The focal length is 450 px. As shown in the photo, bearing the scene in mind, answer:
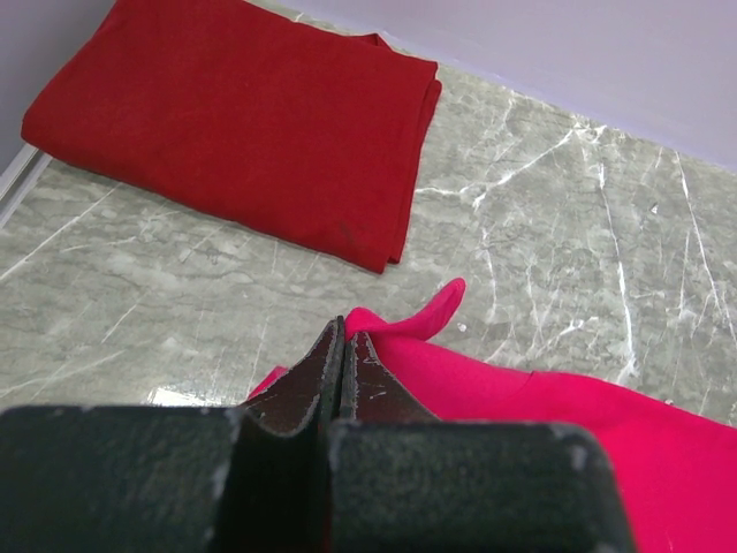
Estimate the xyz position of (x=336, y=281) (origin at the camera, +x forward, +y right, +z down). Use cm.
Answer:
(33.3, -2.2, 0.2)

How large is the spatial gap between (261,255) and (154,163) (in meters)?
0.10

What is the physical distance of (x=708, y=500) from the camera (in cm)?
31.7

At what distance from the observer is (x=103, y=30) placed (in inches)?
13.47

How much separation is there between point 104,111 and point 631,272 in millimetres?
442

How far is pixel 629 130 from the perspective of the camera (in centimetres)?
47.5

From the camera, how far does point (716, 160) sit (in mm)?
486

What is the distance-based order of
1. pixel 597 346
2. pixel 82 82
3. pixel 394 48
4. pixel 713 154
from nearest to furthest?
pixel 82 82
pixel 597 346
pixel 394 48
pixel 713 154

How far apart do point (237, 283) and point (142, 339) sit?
2.76 inches

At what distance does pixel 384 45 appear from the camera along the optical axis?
16.54 inches

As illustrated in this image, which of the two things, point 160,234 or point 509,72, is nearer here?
point 160,234

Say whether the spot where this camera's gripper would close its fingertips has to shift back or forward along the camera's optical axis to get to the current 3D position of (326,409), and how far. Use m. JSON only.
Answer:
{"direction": "back", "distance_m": 0.068}

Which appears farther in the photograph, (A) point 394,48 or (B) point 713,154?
(B) point 713,154

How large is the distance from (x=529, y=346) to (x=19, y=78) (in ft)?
1.42

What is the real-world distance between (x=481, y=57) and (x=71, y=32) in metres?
0.37

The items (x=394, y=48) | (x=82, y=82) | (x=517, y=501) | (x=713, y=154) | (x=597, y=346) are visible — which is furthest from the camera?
(x=713, y=154)

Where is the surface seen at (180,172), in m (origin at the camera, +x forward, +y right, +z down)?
(0.311, -0.129, -0.074)

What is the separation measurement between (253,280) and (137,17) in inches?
9.42

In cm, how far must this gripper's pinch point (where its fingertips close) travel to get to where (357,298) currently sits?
18.2

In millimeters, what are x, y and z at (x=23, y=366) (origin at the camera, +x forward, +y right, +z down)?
(267, -205, 52)

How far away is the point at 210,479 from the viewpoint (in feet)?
0.11

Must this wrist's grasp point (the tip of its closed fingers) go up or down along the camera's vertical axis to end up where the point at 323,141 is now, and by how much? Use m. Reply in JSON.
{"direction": "up", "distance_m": 0.124}

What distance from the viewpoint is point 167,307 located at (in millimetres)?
299

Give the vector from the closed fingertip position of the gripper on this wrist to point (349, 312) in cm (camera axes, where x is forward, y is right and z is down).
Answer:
(17.6, -0.7, 0.6)

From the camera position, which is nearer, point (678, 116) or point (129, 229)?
point (129, 229)

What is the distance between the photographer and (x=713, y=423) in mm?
341

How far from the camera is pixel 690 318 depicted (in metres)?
0.39
